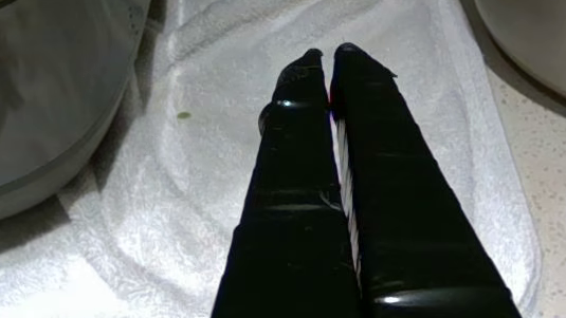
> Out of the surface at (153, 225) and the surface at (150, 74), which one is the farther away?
the surface at (150, 74)
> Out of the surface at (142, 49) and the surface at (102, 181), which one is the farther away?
the surface at (142, 49)
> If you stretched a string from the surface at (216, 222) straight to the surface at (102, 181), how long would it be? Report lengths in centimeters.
7.0cm
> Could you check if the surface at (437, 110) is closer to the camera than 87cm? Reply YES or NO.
YES
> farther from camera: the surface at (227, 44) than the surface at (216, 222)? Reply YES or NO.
YES
